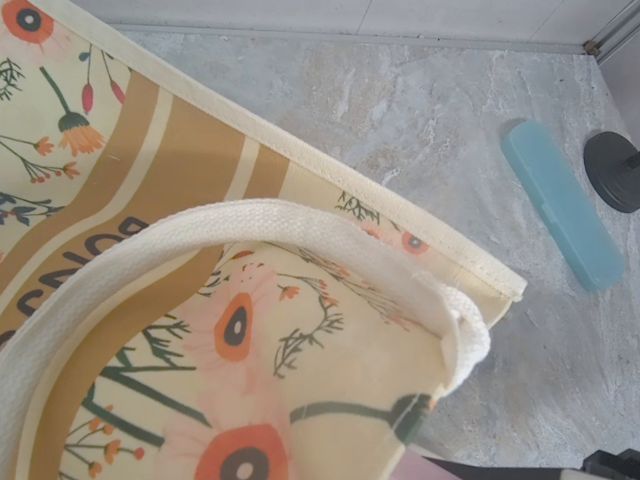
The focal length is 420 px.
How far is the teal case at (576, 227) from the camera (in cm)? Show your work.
Real size ≈ 22.3 cm
Edges: (516, 125), (610, 285)
Size in pixels = √((610 - 516)² + (285 - 125)²) = 186 px
Depth = focal length × real size / size in pixels = 420 × 22.3 / 186 = 50.4 cm
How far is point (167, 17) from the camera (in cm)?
40.3
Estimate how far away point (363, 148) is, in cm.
44.0
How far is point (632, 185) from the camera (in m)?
0.591
